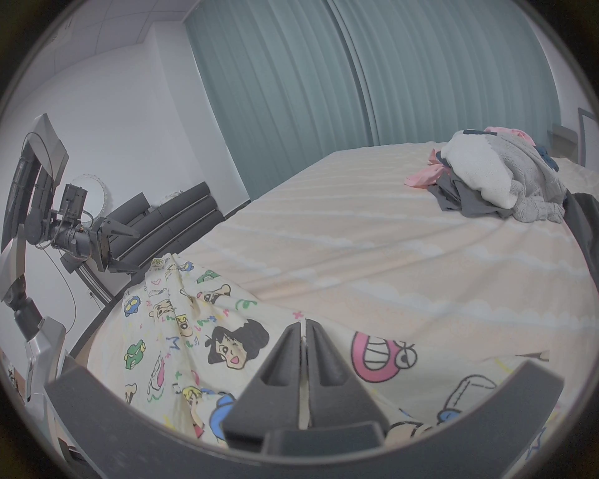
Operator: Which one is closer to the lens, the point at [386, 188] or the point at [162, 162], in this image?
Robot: The point at [386, 188].
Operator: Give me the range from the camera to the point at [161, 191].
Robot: Approx. 136.2 cm.
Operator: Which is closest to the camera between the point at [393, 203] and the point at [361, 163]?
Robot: The point at [393, 203].
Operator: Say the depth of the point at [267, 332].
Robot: Approx. 12.7 cm.
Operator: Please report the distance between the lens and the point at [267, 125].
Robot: Approx. 136.7 cm.
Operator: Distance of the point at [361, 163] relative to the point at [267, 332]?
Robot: Approx. 63.4 cm.
